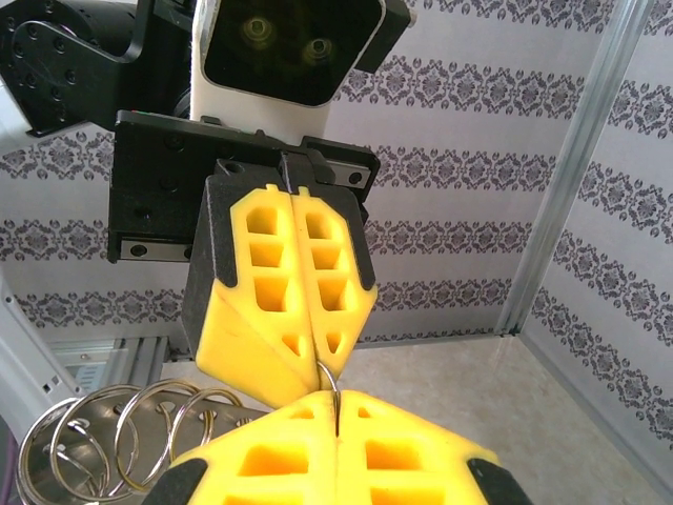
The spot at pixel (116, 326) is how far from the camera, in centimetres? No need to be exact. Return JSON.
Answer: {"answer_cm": 73}
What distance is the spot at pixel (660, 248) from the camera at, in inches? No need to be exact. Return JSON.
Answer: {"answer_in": 24}
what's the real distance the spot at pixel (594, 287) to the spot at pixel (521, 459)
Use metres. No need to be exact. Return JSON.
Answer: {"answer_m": 0.33}
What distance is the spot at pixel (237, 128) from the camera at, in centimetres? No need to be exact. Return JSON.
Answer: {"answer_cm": 15}
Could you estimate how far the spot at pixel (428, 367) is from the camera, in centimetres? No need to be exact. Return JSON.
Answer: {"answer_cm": 77}
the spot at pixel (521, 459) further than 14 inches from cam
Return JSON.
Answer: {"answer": true}
